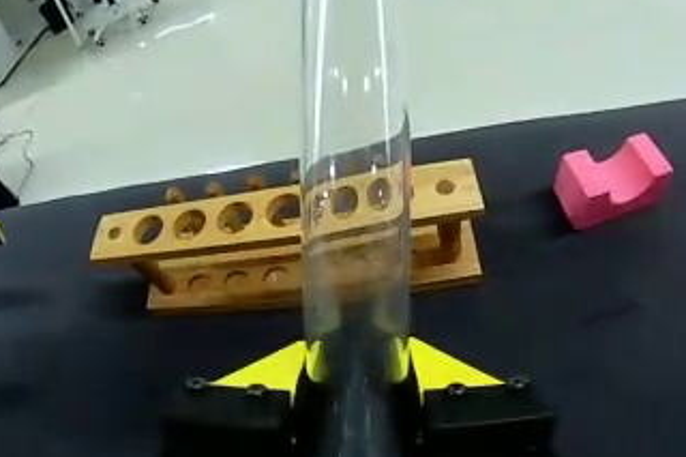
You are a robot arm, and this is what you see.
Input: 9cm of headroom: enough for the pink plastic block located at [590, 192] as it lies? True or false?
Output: True.
